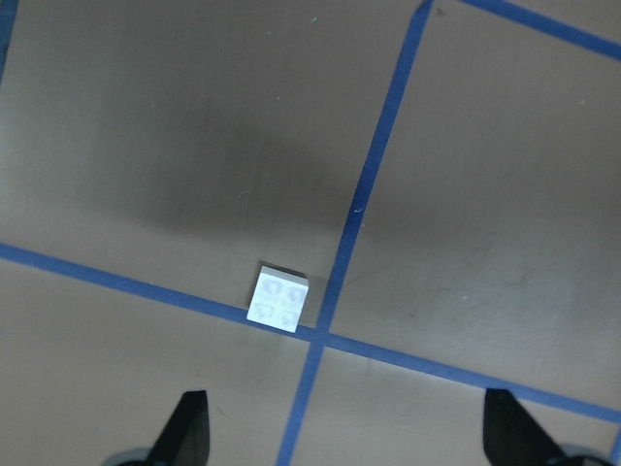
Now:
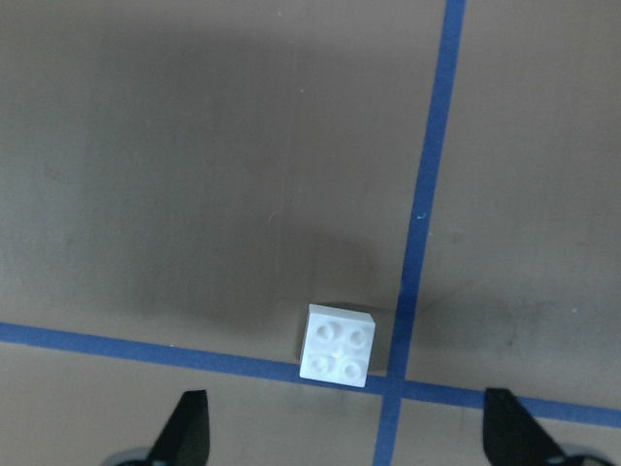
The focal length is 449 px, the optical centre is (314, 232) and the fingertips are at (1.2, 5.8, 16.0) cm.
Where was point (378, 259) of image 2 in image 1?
[320, 239]
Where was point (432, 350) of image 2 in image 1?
[352, 313]
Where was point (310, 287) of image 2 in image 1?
[264, 253]
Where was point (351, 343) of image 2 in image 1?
[288, 298]
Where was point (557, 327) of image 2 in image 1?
[450, 308]
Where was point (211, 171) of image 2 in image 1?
[197, 151]
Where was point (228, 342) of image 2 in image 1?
[196, 286]
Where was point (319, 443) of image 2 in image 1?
[257, 372]
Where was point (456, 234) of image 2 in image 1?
[383, 228]
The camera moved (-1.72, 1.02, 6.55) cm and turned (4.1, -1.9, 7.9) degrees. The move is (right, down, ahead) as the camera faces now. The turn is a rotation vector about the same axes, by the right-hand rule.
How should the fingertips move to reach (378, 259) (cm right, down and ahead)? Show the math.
In image 1: (320, 239)
Lens distortion: small
Corrected for the turn = (320, 239) rotated by (-4.1, 1.9, -7.9) degrees = (338, 269)
Shift in x = 338 - 378 = -40 px
Pixels from centre = 338 - 314 = 24 px
Depth = (focal length * move right - pixels from centre * move ahead) / shift = (449 * (-1.72) - 24 * 6.55) / (-40) = (-772.28 - 157.2) / (-40) = -929.48 / (-40) = 23.2 cm
Right of the camera = (x - centre x) * depth / focal length = (378 - 314) * 23.2 / 449 = 3.3 cm
Down from the camera = (y - centre y) * depth / focal length = (259 - 232) * 23.2 / 449 = 1.4 cm
Offset = (right, down, depth) - fingertips = (3.3, 1.4, 23.2) - (1.2, 5.8, 16.0) = (2.1, -4.4, 7.2) cm
Between the fingers? no
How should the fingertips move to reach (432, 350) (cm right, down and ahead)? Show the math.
In image 1: (352, 313)
Lens distortion: small
Corrected for the turn = (352, 313) rotated by (-4.1, 1.9, -7.9) degrees = (381, 340)
Shift in x = 381 - 432 = -51 px
Pixels from centre = 381 - 314 = 67 px
Depth = (focal length * move right - pixels from centre * move ahead) / shift = (449 * (-1.72) - 67 * 6.55) / (-51) = (-772.28 - 438.85) / (-51) = -1211.13 / (-51) = 23.7 cm
Right of the camera = (x - centre x) * depth / focal length = (432 - 314) * 23.7 / 449 = 6.2 cm
Down from the camera = (y - centre y) * depth / focal length = (350 - 232) * 23.7 / 449 = 6.2 cm
Offset = (right, down, depth) - fingertips = (6.2, 6.2, 23.7) - (1.2, 5.8, 16.0) = (5.0, 0.4, 7.7) cm
Between the fingers? no
